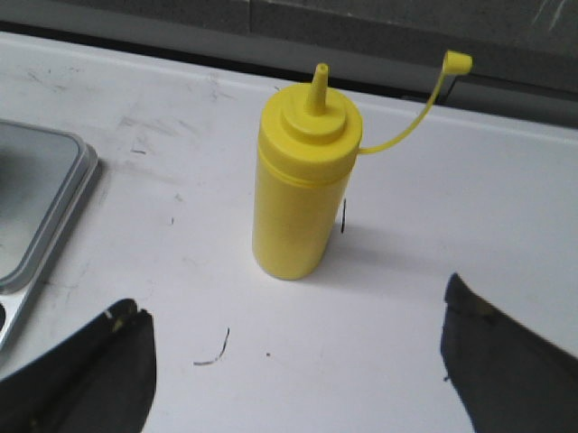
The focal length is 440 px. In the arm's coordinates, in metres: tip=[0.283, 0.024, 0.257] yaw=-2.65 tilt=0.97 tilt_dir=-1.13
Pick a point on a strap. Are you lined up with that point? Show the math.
Strap: at (457, 61)
Where the gripper would land if lowered vertically: below the image
Offset right in the image ≈ 0.080 m
Offset up in the image ≈ 0.134 m
Image right, in the arm's axes = (cos(yaw), sin(yaw)) = (cos(-2.65), sin(-2.65)) = (-0.882, -0.472)
Image up, in the arm's axes = (-sin(yaw), cos(yaw)) = (0.472, -0.882)
Move = offset right × image right + offset up × image up = 0.080 × (-0.882, -0.472) + 0.134 × (0.472, -0.882) = (-0.007, -0.156) m
Target = tip + move = (0.283, 0.024) + (-0.007, -0.156) = (0.276, -0.132) m
Distance to move = √((-0.007)² + (-0.156)²) = 0.156 m
Lined up (within 0.02 m)? 0.156 ≥ 0.02, so no
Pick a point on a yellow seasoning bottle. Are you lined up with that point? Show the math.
Yellow seasoning bottle: at (303, 185)
Where the gripper would land if lowered vertically: below the image
Offset right in the image ≈ 0.013 m
Offset up in the image ≈ 0.116 m
Image right, in the arm's axes = (cos(yaw), sin(yaw)) = (cos(-2.65), sin(-2.65)) = (-0.882, -0.472)
Image up, in the arm's axes = (-sin(yaw), cos(yaw)) = (0.472, -0.882)
Move = offset right × image right + offset up × image up = 0.013 × (-0.882, -0.472) + 0.116 × (0.472, -0.882) = (0.043, -0.108) m
Target = tip + move = (0.283, 0.024) + (0.043, -0.108) = (0.326, -0.084) m
Distance to move = √(0.043² + (-0.108)²) = 0.116 m
Lined up (within 0.02 m)? 0.116 ≥ 0.02, so no
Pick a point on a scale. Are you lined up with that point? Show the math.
Scale: at (37, 216)
Where the gripper would land if lowered vertically: below the image
Offset right in the image ≈ -0.187 m
Offset up in the image ≈ 0.157 m
Image right, in the arm's axes = (cos(yaw), sin(yaw)) = (cos(-2.65), sin(-2.65)) = (-0.882, -0.472)
Image up, in the arm's axes = (-sin(yaw), cos(yaw)) = (0.472, -0.882)
Move = offset right × image right + offset up × image up = -0.187 × (-0.882, -0.472) + 0.157 × (0.472, -0.882) = (0.239, -0.050) m
Target = tip + move = (0.283, 0.024) + (0.239, -0.050) = (0.522, -0.026) m
Distance to move = √(0.239² + (-0.050)²) = 0.244 m
Lined up (within 0.02 m)? 0.244 ≥ 0.02, so no
